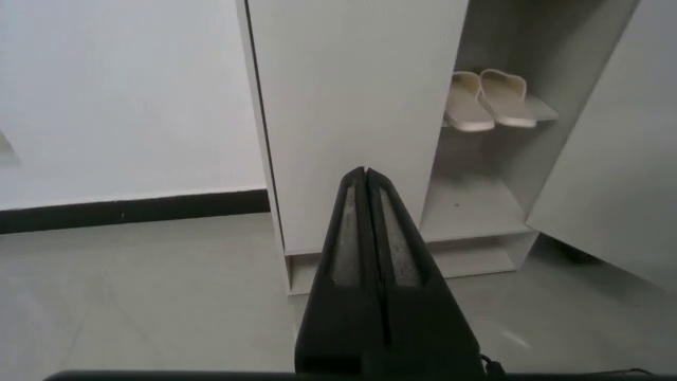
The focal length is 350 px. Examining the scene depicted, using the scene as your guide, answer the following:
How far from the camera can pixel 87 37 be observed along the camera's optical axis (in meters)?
0.562

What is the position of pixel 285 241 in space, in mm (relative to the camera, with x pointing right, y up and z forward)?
(-84, -72, 546)

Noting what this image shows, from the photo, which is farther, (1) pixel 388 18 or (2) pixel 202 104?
(2) pixel 202 104

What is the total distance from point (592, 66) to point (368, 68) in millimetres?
333

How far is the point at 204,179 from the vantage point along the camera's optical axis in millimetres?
765

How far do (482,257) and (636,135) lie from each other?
1.164 ft

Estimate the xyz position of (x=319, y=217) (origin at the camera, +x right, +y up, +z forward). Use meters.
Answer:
(-0.028, -0.033, 0.524)

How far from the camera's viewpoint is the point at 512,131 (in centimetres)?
68.5

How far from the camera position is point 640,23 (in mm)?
405

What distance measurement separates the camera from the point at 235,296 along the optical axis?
26.52 inches

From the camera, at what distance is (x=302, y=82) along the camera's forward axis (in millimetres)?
382

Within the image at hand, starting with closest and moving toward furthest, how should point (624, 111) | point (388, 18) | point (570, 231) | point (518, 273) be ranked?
point (388, 18) → point (624, 111) → point (570, 231) → point (518, 273)

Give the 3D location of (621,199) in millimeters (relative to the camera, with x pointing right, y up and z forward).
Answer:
(421, -5, 515)

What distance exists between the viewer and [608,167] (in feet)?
1.652

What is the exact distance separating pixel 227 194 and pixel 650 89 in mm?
746

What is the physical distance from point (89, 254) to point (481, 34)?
0.918 meters

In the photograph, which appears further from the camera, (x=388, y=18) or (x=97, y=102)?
(x=97, y=102)

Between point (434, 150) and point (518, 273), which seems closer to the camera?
point (434, 150)

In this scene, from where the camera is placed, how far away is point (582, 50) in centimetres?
49.7

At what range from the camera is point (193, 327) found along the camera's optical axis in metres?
0.628

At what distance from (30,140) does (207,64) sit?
381mm

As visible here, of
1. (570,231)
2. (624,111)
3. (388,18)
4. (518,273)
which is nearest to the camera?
(388,18)

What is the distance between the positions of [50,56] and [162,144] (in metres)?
0.218
